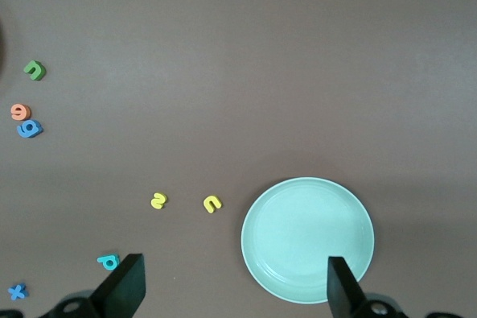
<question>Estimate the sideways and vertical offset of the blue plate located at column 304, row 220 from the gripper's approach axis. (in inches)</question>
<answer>Right: 3.3 in / down: 3.4 in.</answer>
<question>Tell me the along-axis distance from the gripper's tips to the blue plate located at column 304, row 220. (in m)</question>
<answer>0.308 m.</answer>
